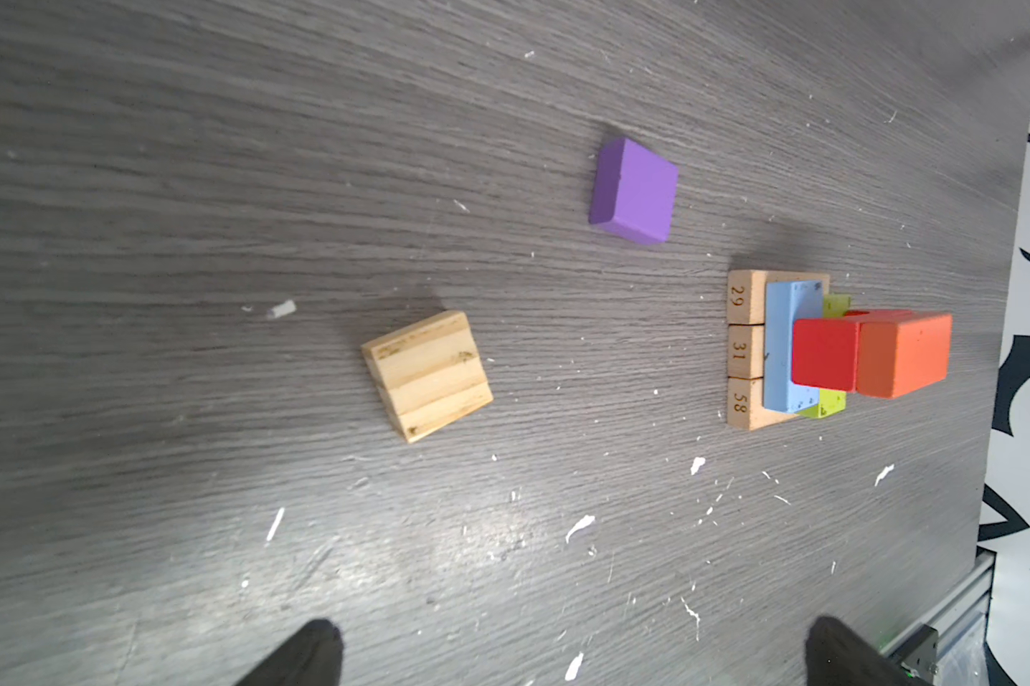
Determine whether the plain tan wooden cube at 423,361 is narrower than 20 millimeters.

No.

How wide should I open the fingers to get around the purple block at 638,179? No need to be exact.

33 millimeters.

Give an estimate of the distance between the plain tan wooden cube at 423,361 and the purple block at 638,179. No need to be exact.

104 millimeters.

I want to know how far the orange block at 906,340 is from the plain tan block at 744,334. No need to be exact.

67 millimeters.

